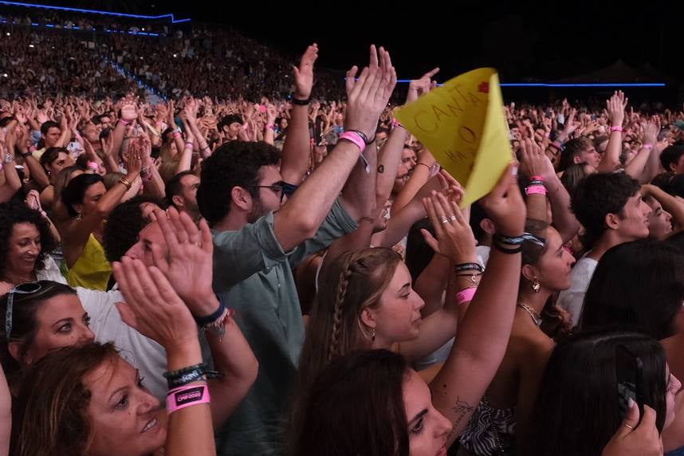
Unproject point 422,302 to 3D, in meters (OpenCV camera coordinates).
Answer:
(0.23, 0.21, 2.39)

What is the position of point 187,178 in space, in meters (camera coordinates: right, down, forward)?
(-0.80, -0.26, 4.37)

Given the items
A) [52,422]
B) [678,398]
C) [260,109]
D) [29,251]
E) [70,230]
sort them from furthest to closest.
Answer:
1. [260,109]
2. [70,230]
3. [29,251]
4. [678,398]
5. [52,422]

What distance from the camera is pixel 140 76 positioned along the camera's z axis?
32.3m

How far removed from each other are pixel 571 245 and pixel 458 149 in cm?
299

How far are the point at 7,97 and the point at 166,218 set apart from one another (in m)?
24.8

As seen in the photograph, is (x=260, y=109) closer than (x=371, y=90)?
No

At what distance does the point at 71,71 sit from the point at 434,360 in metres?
29.5

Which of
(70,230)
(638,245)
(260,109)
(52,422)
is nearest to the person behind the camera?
(52,422)

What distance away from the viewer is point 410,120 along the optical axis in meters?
2.15

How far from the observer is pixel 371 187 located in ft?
9.31

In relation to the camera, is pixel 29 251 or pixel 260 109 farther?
pixel 260 109

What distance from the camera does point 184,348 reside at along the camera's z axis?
5.16 feet

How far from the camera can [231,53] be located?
36.5 metres

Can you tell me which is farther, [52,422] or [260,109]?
[260,109]

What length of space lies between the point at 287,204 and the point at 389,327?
455 mm

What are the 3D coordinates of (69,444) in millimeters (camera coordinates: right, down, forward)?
(-545, 434, 1718)

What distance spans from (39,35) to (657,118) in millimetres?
25990

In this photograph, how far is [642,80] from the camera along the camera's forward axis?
27.8m

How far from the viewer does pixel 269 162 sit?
2.96 m

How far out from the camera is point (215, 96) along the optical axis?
31.8 m

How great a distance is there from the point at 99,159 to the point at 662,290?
5316 millimetres

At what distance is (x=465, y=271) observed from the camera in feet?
8.03
